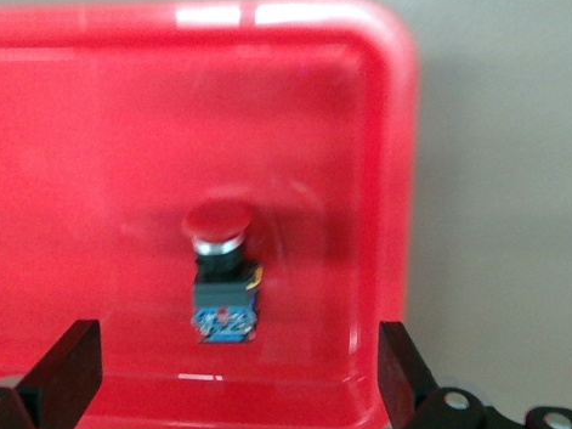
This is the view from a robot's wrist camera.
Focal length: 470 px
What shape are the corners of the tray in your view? Rounded
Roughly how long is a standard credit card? About 8.6 centimetres
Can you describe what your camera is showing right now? A push-button switch with a red mushroom-shaped cap and a blue base sits in a shiny red tray on a grey surface, with black gripper fingers at the lower edges of the view.
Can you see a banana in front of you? No
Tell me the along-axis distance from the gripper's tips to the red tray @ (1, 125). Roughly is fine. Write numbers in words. One hundred thirty millimetres
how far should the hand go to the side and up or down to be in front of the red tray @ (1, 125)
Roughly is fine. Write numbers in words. Left: one hundred fifty-six millimetres, then up: sixty-eight millimetres
